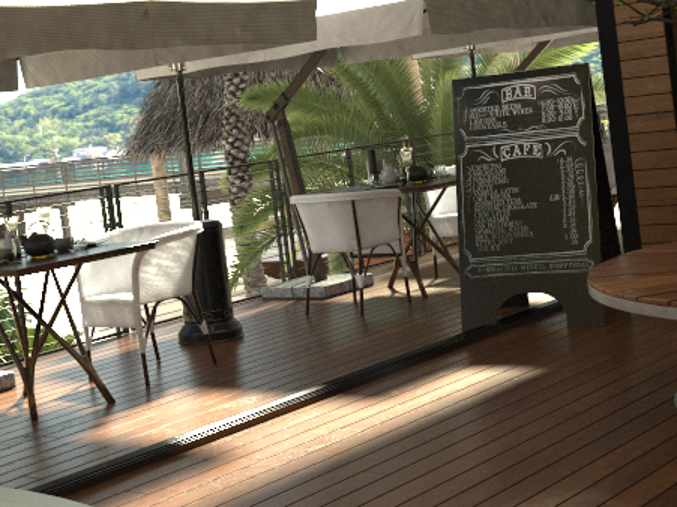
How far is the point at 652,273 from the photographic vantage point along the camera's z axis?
5316 mm

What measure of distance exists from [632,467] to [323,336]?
11.1 feet

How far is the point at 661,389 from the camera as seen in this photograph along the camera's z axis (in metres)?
5.70

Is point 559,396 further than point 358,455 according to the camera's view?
Yes

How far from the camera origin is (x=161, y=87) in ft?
87.4

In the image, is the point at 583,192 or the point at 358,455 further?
the point at 583,192

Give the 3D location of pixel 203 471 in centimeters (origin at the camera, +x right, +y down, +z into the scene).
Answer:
(-51, 82, 507)

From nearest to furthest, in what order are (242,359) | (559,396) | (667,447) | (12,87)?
1. (667,447)
2. (559,396)
3. (242,359)
4. (12,87)

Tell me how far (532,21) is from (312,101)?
768cm

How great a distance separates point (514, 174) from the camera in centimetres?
753

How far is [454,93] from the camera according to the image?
25.3ft

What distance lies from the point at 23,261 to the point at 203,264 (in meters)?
1.82

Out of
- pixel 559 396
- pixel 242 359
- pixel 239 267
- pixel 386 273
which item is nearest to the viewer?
pixel 559 396

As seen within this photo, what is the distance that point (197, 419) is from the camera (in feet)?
19.6

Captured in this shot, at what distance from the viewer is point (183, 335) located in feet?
26.5

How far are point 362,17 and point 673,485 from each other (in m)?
4.07

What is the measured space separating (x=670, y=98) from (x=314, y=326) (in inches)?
104

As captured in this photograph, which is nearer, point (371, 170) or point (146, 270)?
point (146, 270)

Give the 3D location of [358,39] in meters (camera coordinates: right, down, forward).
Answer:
(0.12, -1.25, 7.79)

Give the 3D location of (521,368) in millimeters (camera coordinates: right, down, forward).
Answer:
(840, 527, 6393)

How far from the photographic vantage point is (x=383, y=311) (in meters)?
8.57

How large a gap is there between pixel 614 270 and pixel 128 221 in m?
54.5

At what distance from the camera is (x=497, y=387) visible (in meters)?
6.03
